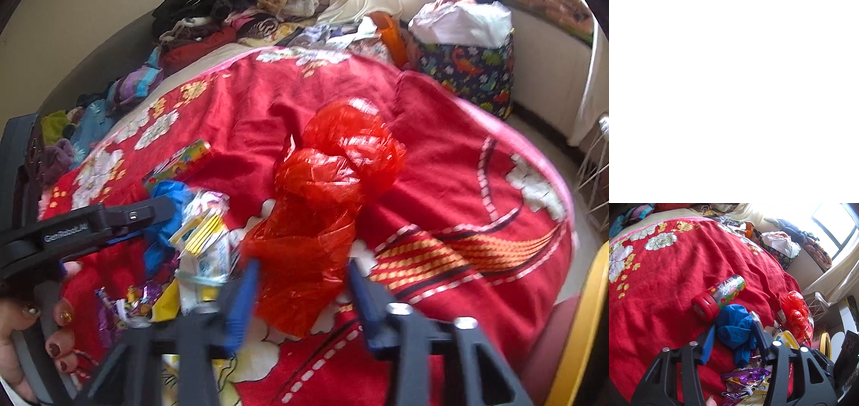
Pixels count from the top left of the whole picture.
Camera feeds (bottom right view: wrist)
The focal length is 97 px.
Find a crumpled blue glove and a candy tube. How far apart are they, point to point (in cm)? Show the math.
Crumpled blue glove: pixel (735, 328), depth ~ 10.7 cm
Candy tube: pixel (719, 298), depth ~ 11.4 cm
Gap across the image ~ 3.9 cm
Depth gap = 11.4 - 10.7 = 0.7 cm
Total distance = sqrt(gap across the image**2 + depth gap**2) = sqrt(3.9**2 + 0.7**2) = 4.0 cm
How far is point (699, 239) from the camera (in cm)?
22.4
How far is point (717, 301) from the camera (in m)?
0.11
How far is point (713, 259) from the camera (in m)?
0.18
